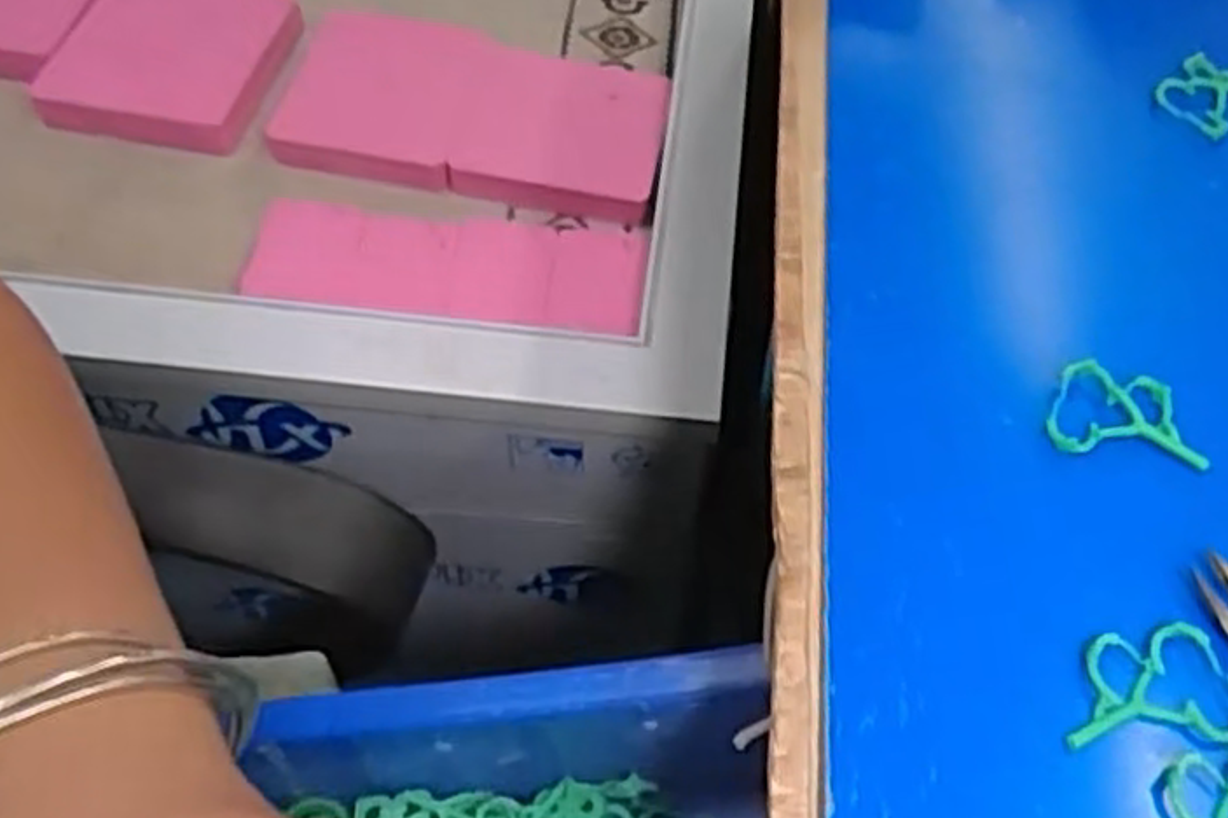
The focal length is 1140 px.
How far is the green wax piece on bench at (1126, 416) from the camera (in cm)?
29.3
